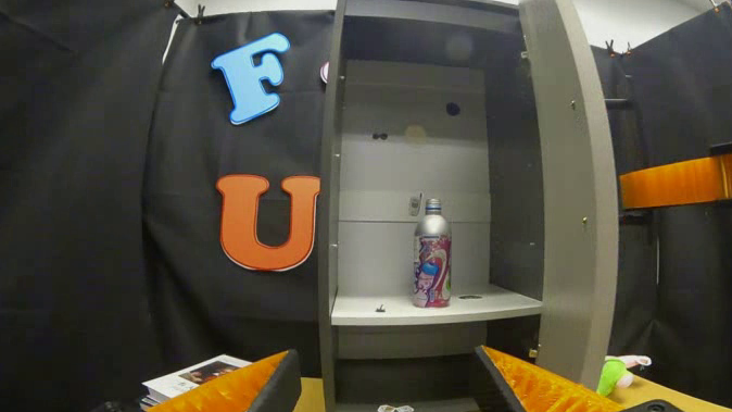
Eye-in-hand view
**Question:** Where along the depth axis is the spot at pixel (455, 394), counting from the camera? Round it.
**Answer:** ~0.50 meters.

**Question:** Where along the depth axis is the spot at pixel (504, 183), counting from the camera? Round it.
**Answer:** ~0.66 meters.

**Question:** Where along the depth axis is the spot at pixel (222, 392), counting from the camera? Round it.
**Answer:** ~0.10 meters.

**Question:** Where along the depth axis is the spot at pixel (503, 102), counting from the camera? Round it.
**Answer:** ~0.65 meters.

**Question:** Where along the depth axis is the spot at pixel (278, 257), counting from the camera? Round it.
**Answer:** ~0.87 meters.

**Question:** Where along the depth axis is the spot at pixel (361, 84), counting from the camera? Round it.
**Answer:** ~0.76 meters.

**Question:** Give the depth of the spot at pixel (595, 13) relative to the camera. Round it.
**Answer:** ~1.22 meters.

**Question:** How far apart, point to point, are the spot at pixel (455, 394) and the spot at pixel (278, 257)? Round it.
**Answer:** ~0.57 meters.

